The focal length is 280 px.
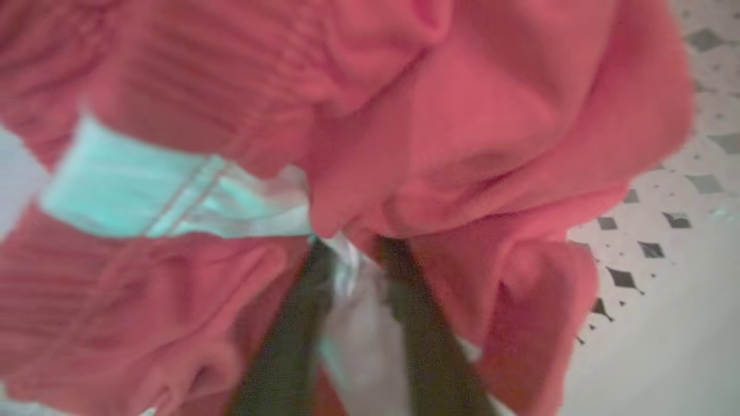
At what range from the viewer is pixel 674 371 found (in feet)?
0.749
